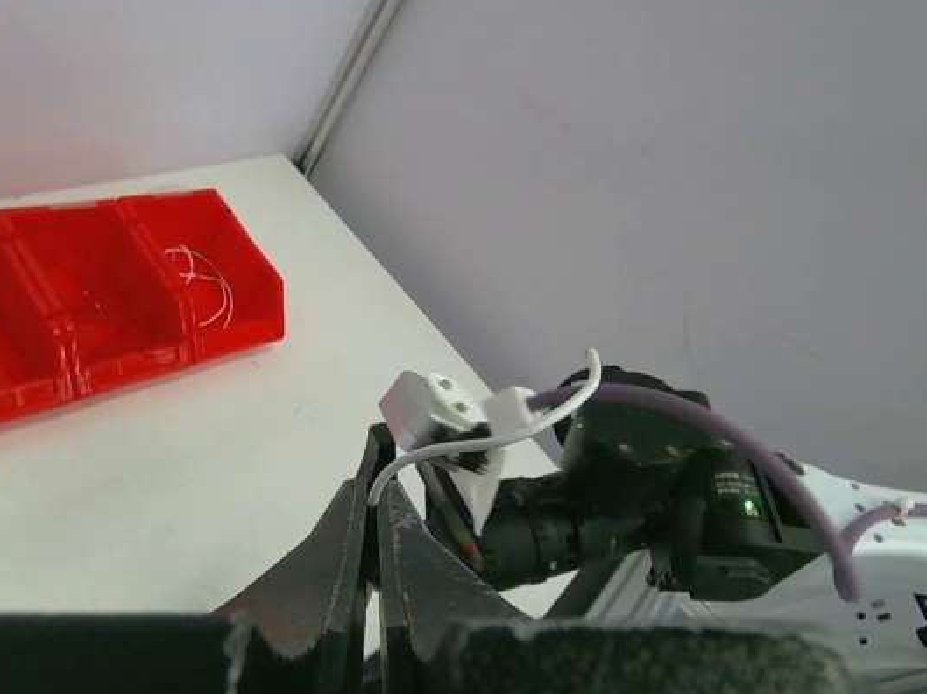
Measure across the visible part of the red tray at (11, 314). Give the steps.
Real size: about 18.0 cm
Edges: (38, 208), (94, 392)
Size in pixels = sqrt((94 - 38)^2 + (392 - 208)^2) = 192 px
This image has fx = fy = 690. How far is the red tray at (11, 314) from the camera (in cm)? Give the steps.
Depth = focal length * real size / size in pixels = 690 * 18.0 / 192 = 64.7 cm
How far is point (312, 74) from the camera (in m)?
0.90
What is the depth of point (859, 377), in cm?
70.9
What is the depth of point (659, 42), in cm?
70.7
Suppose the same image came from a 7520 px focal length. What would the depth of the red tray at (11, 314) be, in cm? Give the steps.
Depth = focal length * real size / size in pixels = 7520 * 18.0 / 192 = 705.0 cm
